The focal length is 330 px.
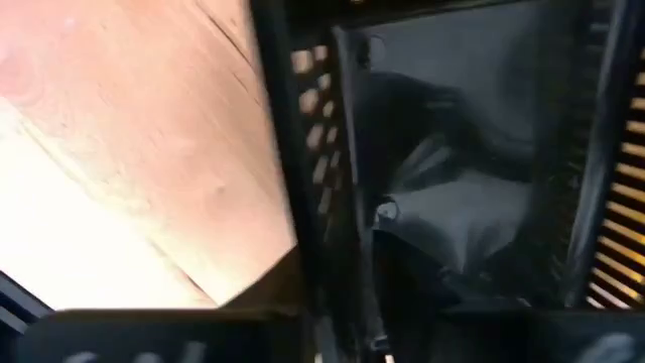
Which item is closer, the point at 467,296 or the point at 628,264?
the point at 467,296

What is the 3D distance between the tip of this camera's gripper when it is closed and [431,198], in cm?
3.0

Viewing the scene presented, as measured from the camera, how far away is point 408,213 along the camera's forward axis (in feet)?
0.36

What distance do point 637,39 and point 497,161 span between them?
45 millimetres

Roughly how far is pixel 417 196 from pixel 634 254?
0.07m

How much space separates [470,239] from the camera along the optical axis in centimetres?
11.5

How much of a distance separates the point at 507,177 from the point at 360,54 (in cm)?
6.3

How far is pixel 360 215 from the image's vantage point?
109 millimetres

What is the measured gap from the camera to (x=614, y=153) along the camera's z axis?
96 millimetres

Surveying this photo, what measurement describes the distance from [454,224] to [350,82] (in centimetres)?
6.1

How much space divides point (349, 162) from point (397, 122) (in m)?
0.02

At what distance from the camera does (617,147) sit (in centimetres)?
9.5

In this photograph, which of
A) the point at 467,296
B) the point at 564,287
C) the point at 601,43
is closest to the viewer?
the point at 467,296

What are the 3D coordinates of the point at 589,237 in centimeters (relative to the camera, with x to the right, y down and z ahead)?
(9.0, 1.8, 10.8)

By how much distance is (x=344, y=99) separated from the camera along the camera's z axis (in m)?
0.10

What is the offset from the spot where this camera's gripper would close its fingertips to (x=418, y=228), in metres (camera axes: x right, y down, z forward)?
(0.023, -0.003, 0.004)

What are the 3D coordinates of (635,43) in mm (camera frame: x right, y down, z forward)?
(82, -36, 85)

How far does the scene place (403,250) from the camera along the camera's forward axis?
87mm

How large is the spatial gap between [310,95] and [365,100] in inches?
0.98

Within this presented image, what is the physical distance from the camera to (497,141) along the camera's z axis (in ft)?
0.34

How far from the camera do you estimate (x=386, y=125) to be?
0.10 meters

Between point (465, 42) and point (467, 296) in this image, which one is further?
point (465, 42)

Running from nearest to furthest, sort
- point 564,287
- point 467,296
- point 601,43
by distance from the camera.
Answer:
point 467,296 < point 601,43 < point 564,287

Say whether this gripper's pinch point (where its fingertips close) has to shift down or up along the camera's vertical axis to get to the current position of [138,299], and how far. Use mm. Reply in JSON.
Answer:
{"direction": "down", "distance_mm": 26}

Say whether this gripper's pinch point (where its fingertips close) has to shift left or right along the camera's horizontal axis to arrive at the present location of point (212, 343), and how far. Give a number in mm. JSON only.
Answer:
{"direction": "left", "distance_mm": 22}

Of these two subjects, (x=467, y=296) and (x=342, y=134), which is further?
(x=342, y=134)

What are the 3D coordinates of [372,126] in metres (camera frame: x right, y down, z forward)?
(0.016, -0.017, 0.099)
